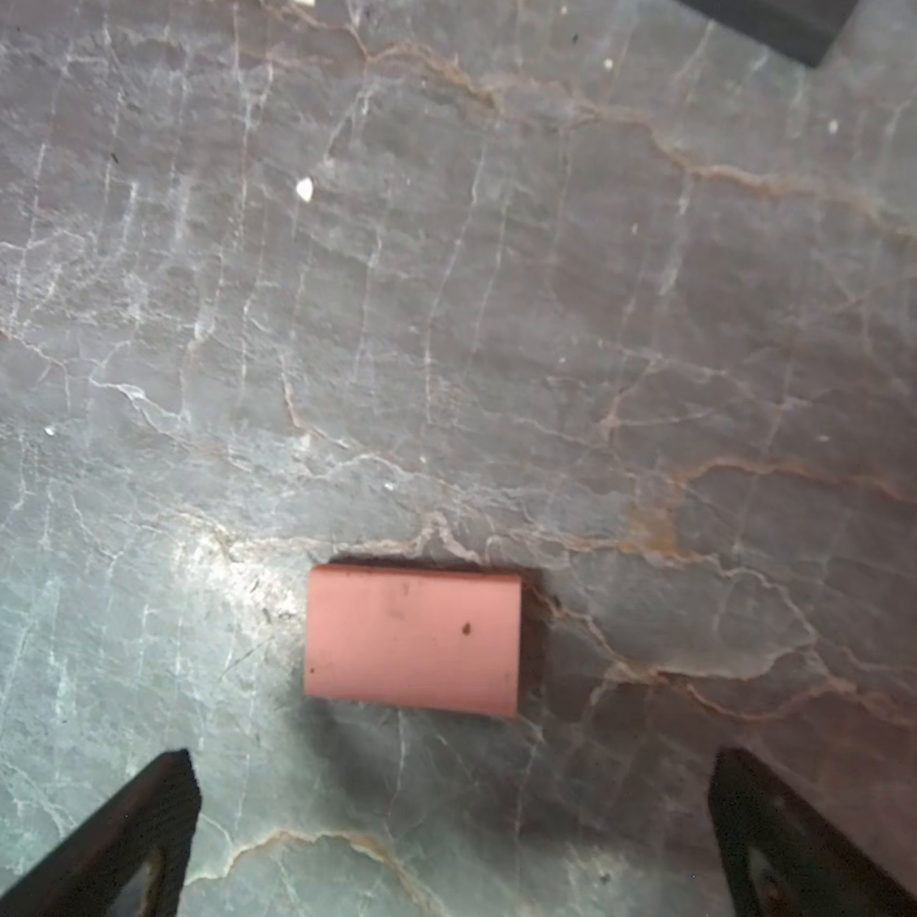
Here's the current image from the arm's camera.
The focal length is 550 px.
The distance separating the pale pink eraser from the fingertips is 2.7 cm.
